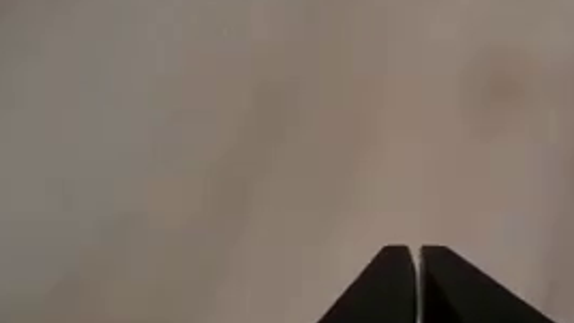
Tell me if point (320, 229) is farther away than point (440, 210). No.
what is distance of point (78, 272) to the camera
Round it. In camera coordinates, point (78, 272) has a depth of 15cm.
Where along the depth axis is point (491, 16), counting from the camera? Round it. The photo places point (491, 16) at a depth of 25cm.
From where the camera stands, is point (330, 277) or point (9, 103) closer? Between point (330, 277) and point (9, 103), the lens is nearest to point (9, 103).
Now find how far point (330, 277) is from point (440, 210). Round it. Point (440, 210) and point (330, 277) sit about 5cm from each other.
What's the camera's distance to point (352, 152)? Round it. Point (352, 152) is at a depth of 20cm.
